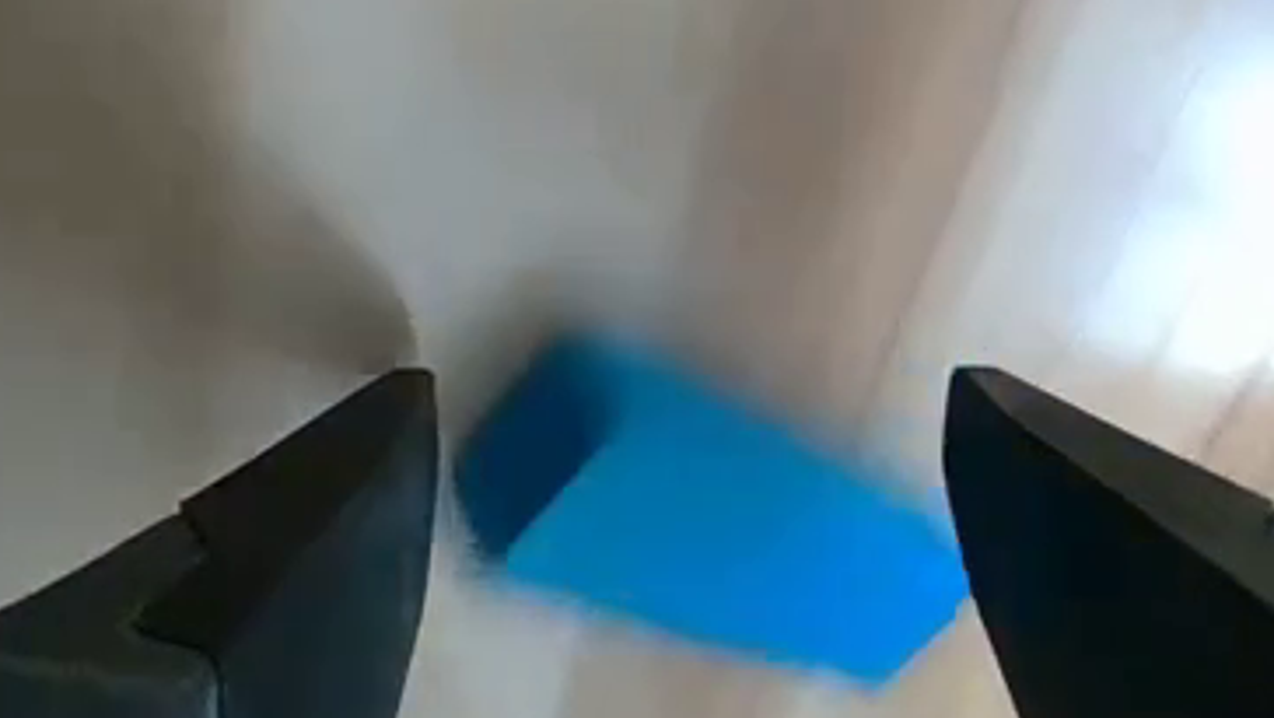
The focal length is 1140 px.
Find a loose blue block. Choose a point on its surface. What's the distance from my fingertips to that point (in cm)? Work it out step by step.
Where the fingertips would meet: pixel (688, 421), depth ≈ 10.9 cm
Loose blue block: pixel (701, 516), depth ≈ 12.3 cm
Forward = object depth - fingertip depth = 12.3 - 10.9 = 1.4 cm
Right of the fingertips ≈ 0.3 cm
Down from the fingertips ≈ 1.3 cm
Straight-line distance = √(forward² + right² + down²) = √(1.4² + 0.3² + 1.3²) = 1.9 cm
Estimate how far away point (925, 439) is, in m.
0.155
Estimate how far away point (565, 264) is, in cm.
11.2
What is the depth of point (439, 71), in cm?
9.5
